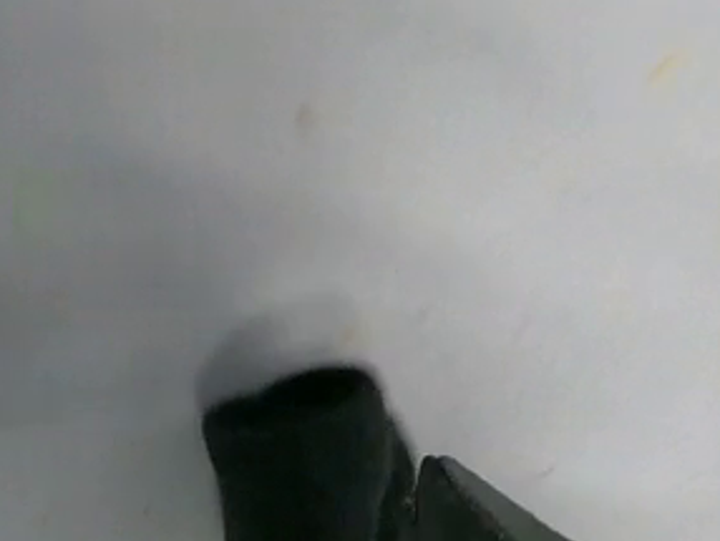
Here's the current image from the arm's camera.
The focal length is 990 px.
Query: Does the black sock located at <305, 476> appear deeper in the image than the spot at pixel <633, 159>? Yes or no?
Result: no
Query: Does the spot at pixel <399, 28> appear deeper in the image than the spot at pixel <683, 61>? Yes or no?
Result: no
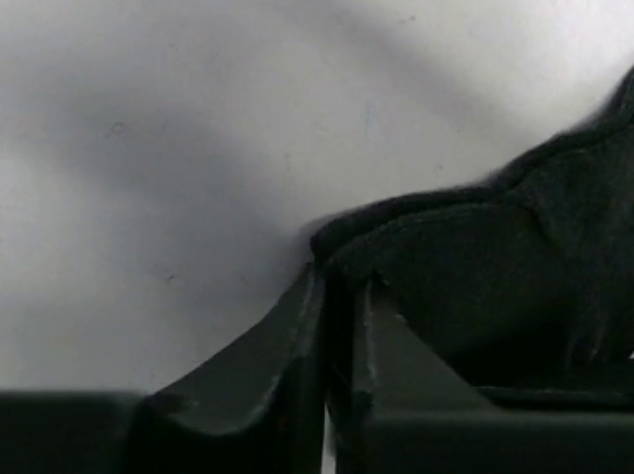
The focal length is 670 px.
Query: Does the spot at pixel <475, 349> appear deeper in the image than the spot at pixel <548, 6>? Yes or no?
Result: yes
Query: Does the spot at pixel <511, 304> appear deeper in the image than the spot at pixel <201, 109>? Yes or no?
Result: yes
